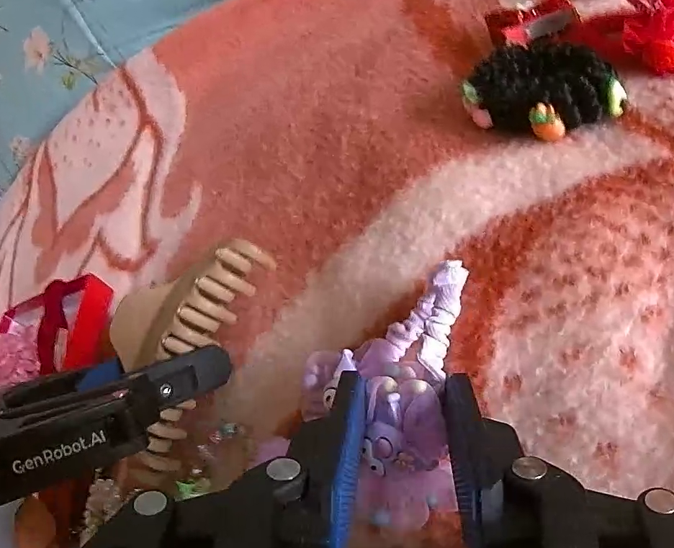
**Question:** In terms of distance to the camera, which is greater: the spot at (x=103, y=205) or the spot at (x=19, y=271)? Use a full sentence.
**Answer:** Between the spot at (x=103, y=205) and the spot at (x=19, y=271), the object deeper in the scene is the spot at (x=19, y=271).

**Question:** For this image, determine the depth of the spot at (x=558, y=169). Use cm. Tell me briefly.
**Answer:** The spot at (x=558, y=169) sits 15.0 centimetres from the camera.

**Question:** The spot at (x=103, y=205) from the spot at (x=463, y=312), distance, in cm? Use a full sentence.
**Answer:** In the real scene, the spot at (x=103, y=205) and the spot at (x=463, y=312) are separated by 40.3 centimetres, point to point.

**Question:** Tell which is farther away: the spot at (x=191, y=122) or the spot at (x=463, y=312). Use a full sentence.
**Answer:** Given the spot at (x=191, y=122) and the spot at (x=463, y=312), the farther one from the lens is the spot at (x=191, y=122).

